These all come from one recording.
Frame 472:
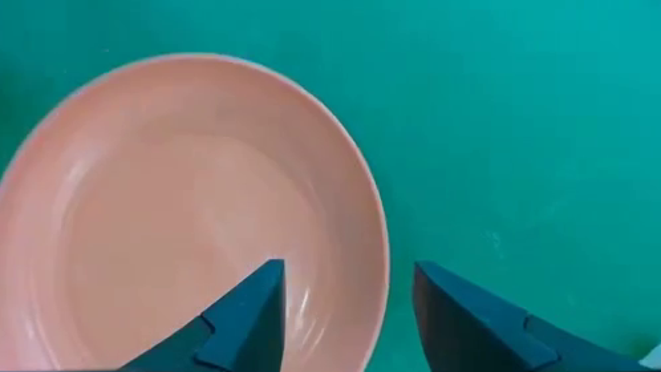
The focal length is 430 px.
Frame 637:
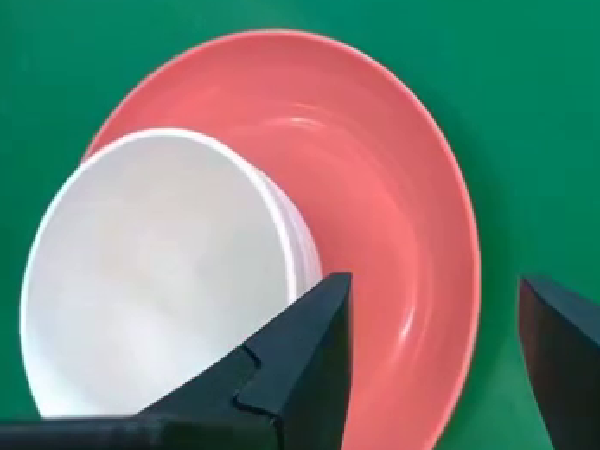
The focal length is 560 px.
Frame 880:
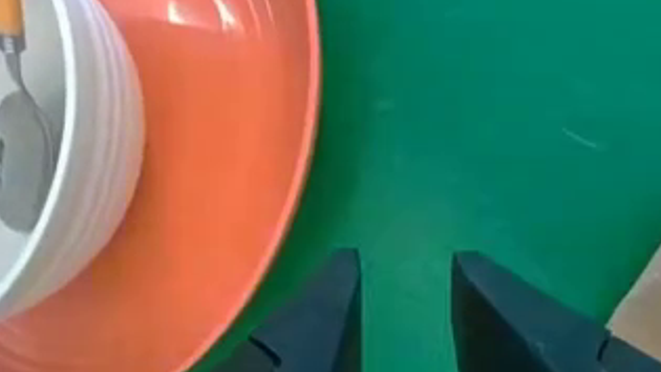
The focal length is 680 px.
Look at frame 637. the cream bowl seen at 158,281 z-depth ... 311 mm.
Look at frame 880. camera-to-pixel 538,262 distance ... 213 mm.
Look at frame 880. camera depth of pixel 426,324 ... 226 mm.
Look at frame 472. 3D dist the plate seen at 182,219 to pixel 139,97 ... 81 mm.
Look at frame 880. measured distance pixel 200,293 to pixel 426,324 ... 80 mm.
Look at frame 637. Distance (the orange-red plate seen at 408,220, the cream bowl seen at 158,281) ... 137 mm.
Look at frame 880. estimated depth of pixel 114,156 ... 222 mm.
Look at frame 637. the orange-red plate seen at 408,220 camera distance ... 257 mm.
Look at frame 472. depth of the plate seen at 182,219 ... 268 mm.
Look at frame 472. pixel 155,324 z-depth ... 255 mm.
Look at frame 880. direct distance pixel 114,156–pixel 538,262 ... 139 mm.
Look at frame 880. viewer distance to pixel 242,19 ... 254 mm.
